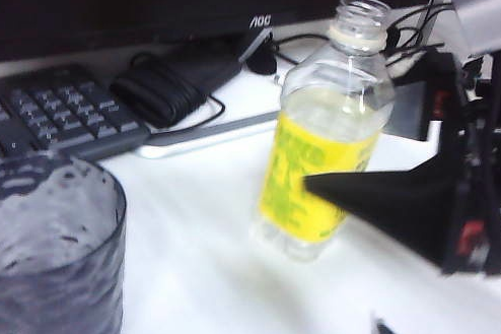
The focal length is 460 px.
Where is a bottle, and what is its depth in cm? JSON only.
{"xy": [337, 98], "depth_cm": 24.5}
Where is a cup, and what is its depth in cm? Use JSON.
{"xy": [23, 253], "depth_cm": 25.2}
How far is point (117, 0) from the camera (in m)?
0.342
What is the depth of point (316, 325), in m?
0.280
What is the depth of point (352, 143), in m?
0.251
